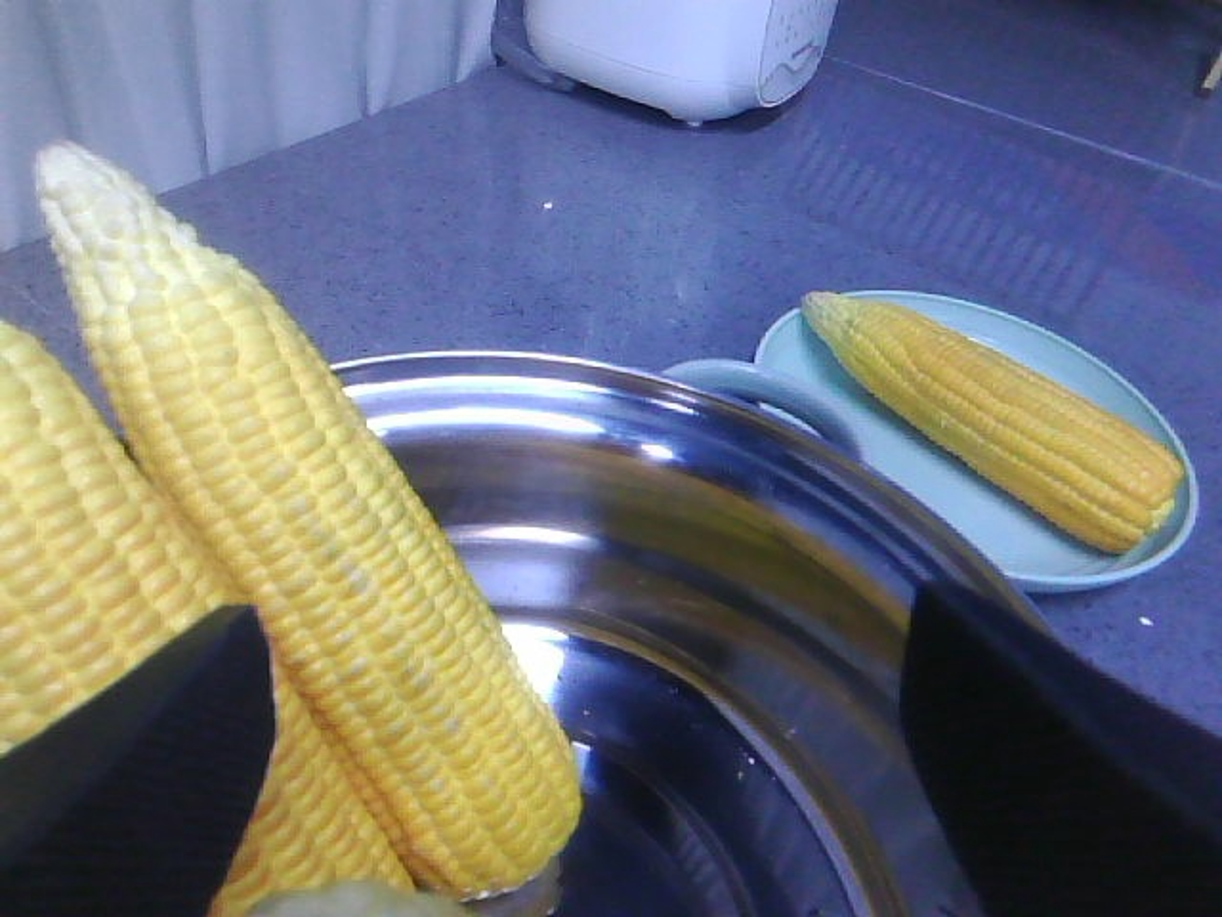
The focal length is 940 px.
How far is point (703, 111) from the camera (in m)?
0.681
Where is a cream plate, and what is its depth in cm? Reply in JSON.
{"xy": [1041, 558], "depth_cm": 39.9}
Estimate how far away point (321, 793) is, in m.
0.179
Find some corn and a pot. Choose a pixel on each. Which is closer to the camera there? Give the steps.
Corn: at (1051, 447), depth ~ 40.0 cm
Pot: at (701, 574), depth ~ 25.9 cm
Depths: 25.9 < 40.0
Closer to the camera: pot
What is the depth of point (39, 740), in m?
0.084
